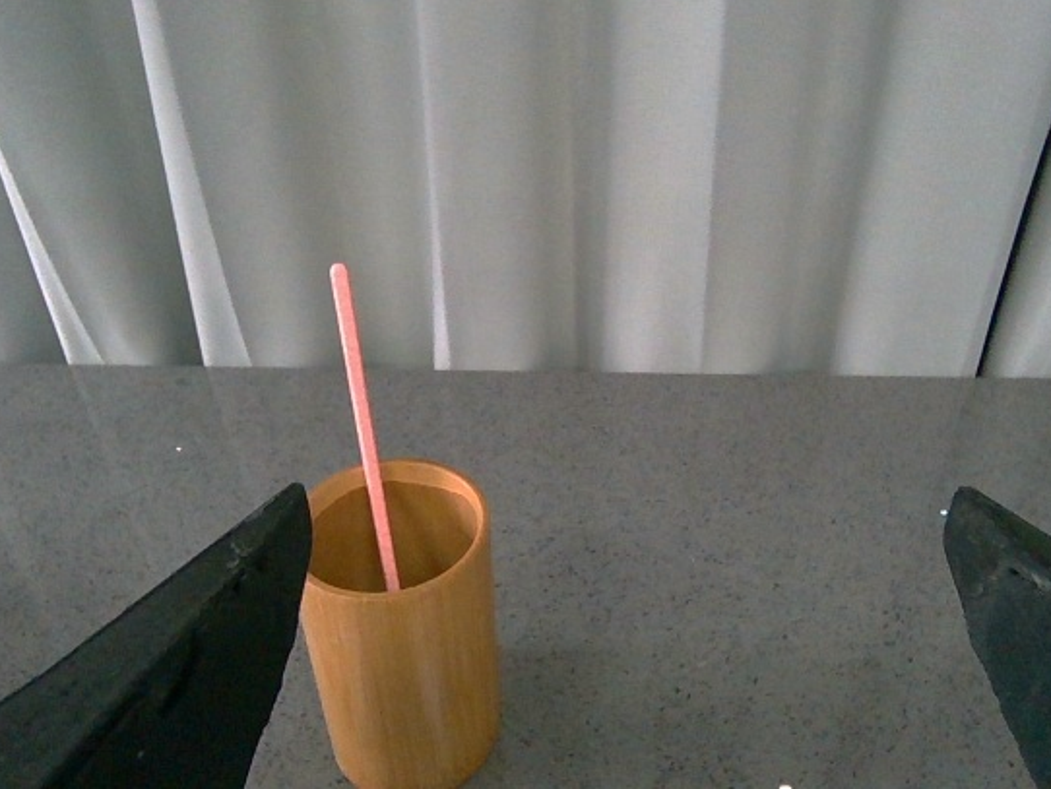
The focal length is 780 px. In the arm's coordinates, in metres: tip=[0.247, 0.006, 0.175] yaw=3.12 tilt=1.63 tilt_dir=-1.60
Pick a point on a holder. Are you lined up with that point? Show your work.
Holder: at (404, 625)
Where the gripper would land if it went straight down: below the image
Offset right in the image ≈ -0.066 m
Offset up in the image ≈ 0.126 m
Image right, in the arm's axes = (cos(yaw), sin(yaw)) = (cos(3.12), sin(3.12)) = (-1.000, 0.022)
Image up, in the arm's axes = (-sin(yaw), cos(yaw)) = (-0.022, -1.000)
Move = offset right × image right + offset up × image up = -0.066 × (-1.000, 0.022) + 0.126 × (-0.022, -1.000) = (0.063, -0.127) m
Target = tip + move = (0.247, 0.006) + (0.063, -0.127) = (0.310, -0.121) m
Length of the move = √(0.063² + (-0.127)²) = 0.142 m
Lined up (within 0.02 m)? 0.142 ≥ 0.02, so no
